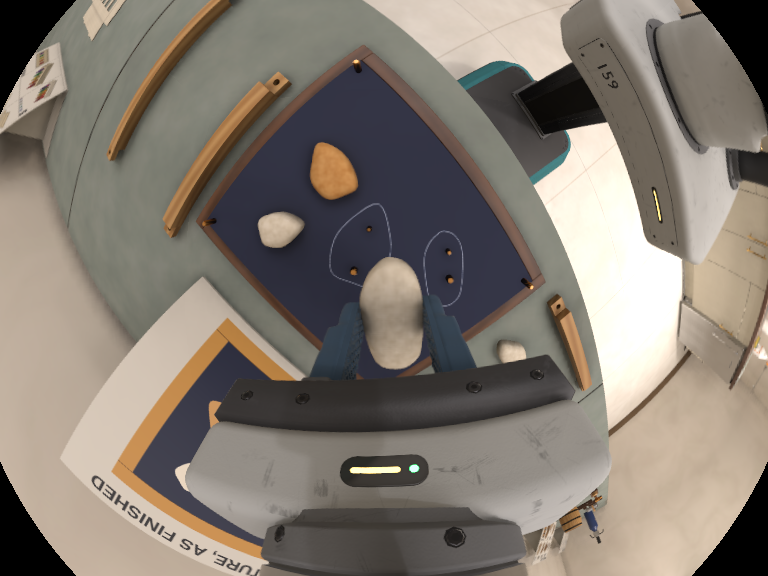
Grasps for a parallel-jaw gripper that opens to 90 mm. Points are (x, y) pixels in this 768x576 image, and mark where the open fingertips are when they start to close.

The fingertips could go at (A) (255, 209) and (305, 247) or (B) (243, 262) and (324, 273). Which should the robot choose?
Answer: A

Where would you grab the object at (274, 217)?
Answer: [[282, 200], [285, 256]]

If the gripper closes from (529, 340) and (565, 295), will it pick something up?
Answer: No

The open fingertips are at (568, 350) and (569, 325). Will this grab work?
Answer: No

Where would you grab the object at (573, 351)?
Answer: [[561, 356], [582, 339]]

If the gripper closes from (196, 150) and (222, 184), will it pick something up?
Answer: Yes

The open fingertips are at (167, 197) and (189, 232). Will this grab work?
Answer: No

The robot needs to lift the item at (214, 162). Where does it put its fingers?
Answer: [[212, 196], [219, 121]]

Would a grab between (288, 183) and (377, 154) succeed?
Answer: Yes

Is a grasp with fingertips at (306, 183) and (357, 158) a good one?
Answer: Yes

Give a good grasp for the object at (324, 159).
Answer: [[302, 185], [362, 156]]

